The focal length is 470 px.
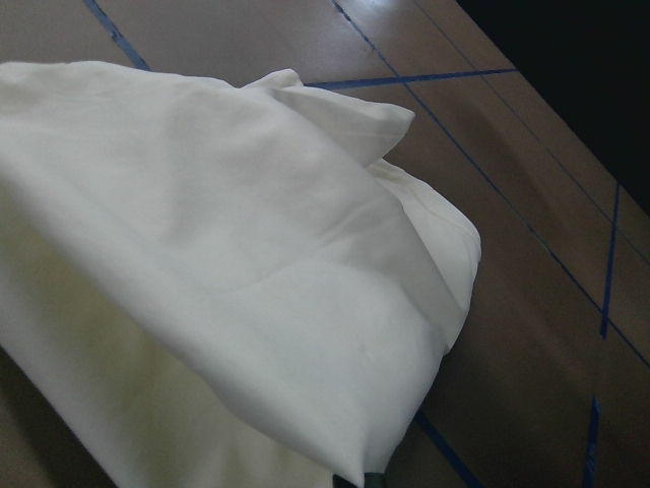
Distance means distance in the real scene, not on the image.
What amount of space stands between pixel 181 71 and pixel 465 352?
0.955 ft

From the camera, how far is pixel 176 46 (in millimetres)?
352

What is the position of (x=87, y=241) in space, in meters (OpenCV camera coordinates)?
(-0.082, -0.002, 0.163)

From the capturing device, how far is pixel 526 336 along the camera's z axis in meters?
0.426

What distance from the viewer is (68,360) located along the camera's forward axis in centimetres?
17.0

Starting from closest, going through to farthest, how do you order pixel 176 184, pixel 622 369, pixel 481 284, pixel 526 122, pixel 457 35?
pixel 176 184
pixel 481 284
pixel 622 369
pixel 526 122
pixel 457 35

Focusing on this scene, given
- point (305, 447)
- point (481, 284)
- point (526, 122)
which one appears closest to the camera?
point (305, 447)

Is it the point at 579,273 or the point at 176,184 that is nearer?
the point at 176,184

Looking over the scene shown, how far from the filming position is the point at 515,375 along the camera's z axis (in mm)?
376

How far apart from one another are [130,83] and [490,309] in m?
0.329

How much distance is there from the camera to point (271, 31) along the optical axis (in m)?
0.470

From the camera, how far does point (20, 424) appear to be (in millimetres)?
162

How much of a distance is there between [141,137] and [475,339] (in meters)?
0.281

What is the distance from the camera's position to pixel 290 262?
0.216 meters

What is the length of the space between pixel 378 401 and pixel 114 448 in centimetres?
9.7

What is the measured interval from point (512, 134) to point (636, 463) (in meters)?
0.570

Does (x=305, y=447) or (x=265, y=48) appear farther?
(x=265, y=48)

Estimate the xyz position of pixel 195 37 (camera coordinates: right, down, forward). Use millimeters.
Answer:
(-104, -167, 376)

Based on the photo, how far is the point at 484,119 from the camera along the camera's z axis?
77.3 centimetres

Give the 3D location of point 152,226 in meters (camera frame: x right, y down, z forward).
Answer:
(-0.071, -0.008, 0.194)

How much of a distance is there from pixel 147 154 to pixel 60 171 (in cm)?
4.1

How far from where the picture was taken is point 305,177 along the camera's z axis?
24.3 centimetres

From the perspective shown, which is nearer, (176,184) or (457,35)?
(176,184)
